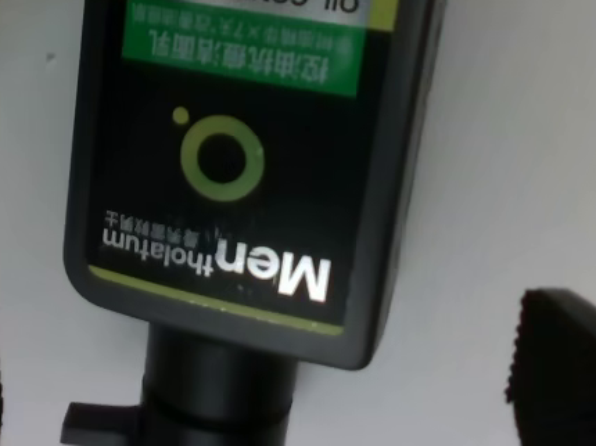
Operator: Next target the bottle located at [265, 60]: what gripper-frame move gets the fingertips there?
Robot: right by 0.003m, up by 0.029m, forward by 0.034m
